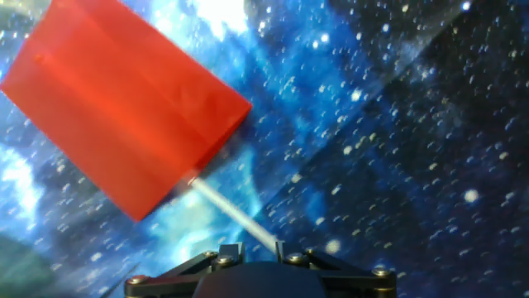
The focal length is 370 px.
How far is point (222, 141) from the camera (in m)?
0.279
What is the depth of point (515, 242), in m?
0.289
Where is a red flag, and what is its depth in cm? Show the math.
Position in the image: (138, 114)
Opposite edges: (33, 32), (200, 168)
Apparent span = √((200 - 33)² + (168 - 32)²) = 215 px
Real span ≈ 15.8 cm
Depth = focal length · real span / apparent span = 370 · 15.8 / 215 = 27.2 cm
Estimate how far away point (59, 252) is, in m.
0.272
